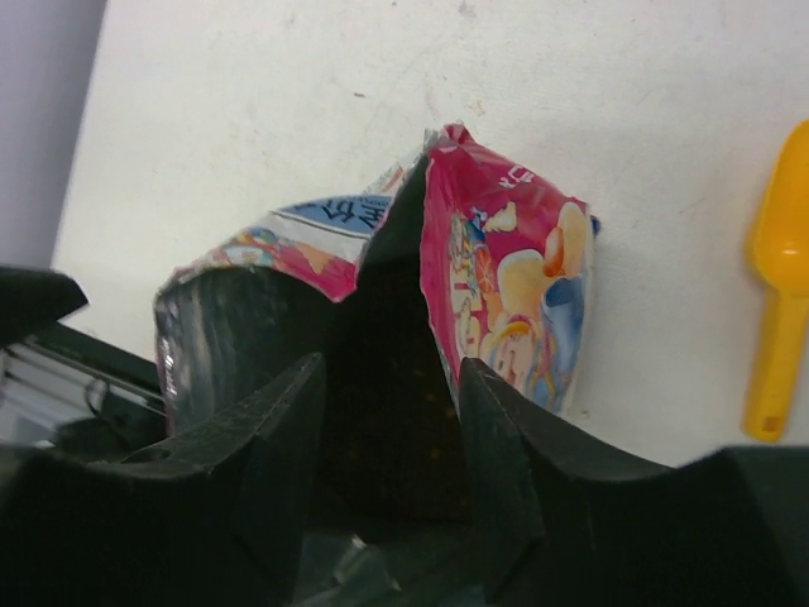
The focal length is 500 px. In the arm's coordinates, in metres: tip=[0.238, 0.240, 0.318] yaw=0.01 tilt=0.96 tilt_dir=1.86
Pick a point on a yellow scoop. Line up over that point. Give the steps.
Yellow scoop: at (779, 233)
Where the gripper would land: (529, 336)
Gap right in the image ≈ 0.181 m
Gap up in the image ≈ 0.076 m
Image right, in the arm's axes = (cos(yaw), sin(yaw)) = (cos(0.01), sin(0.01)) = (1.000, 0.010)
Image up, in the arm's axes = (-sin(yaw), cos(yaw)) = (-0.010, 1.000)
Move = gap right × image right + gap up × image up = 0.181 × (1.000, 0.010) + 0.076 × (-0.010, 1.000) = (0.180, 0.078) m
Target = tip + move = (0.238, 0.240) + (0.180, 0.078) = (0.418, 0.318) m
Length of the move = √(0.180² + 0.078²) = 0.196 m
Lined up before the move (within 0.02 m)? 0.196 ≥ 0.02, so no
